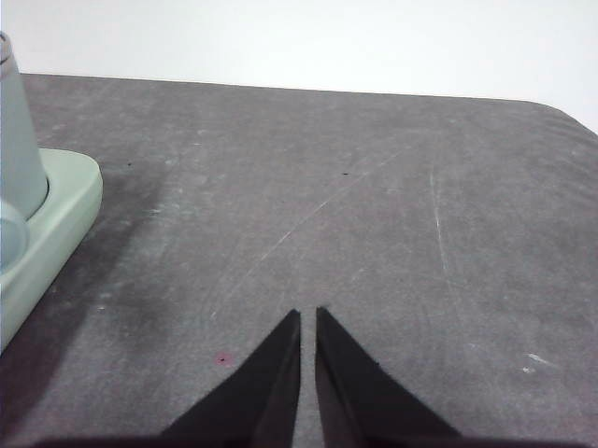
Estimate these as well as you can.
Which is at a greater distance from the camera, the steamer at (14, 140) or the point at (381, 142)?
point at (381, 142)
Which is at a greater distance from the camera, the point at (531, 298) or the point at (263, 26)?
point at (263, 26)
Which is at a greater distance from the camera, the point at (368, 379) or the point at (49, 329)?
point at (49, 329)
Which is at a greater distance from the camera, the point at (484, 399) or the point at (23, 78)?
point at (23, 78)
How far apart, point to point, are the point at (263, 26) and the steamer at (14, 140), in cm?
47.4
